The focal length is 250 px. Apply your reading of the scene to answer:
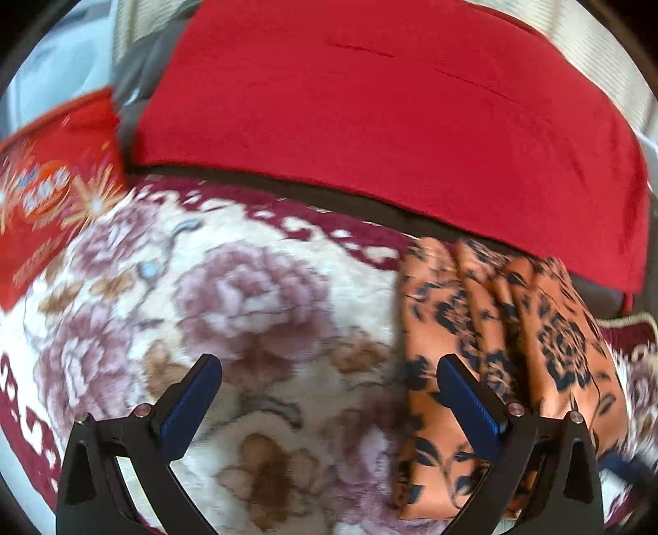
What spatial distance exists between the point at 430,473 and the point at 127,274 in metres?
0.303

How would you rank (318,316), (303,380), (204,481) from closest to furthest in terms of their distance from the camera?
(204,481)
(303,380)
(318,316)

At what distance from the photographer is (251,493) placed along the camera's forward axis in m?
0.116

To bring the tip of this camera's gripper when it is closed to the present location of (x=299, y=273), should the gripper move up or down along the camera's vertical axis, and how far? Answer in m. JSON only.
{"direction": "up", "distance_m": 0.043}

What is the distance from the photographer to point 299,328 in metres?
0.204

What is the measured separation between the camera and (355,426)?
0.537ft

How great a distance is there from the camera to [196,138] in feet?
1.071

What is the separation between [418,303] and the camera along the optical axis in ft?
0.643

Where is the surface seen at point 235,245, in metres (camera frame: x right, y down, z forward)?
(-0.092, -0.037, 0.237)

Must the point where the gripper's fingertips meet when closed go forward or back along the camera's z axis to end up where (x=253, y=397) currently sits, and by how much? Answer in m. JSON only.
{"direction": "forward", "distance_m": 0.030}

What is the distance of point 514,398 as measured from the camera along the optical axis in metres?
0.129

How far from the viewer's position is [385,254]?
281mm

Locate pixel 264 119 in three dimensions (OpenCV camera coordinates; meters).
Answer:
(-0.096, -0.245, 0.313)

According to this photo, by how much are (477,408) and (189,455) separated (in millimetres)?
170

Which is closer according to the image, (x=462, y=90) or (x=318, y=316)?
(x=318, y=316)

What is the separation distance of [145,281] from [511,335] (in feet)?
1.049

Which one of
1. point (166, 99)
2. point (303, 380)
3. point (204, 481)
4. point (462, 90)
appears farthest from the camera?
point (166, 99)

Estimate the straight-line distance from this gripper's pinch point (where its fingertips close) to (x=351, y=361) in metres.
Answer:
0.075

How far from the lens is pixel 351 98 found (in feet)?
0.970

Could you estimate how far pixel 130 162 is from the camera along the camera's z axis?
0.341 metres

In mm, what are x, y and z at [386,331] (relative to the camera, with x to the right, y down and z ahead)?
(52, 44, 218)

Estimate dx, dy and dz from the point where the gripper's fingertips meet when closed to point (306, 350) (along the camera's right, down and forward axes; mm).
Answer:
(-17, 19, 63)

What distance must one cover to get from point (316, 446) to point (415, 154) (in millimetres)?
358

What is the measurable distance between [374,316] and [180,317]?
0.169 meters

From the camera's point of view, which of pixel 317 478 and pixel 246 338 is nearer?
pixel 317 478

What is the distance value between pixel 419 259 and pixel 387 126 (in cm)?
21.8

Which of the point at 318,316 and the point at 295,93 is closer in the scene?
the point at 318,316
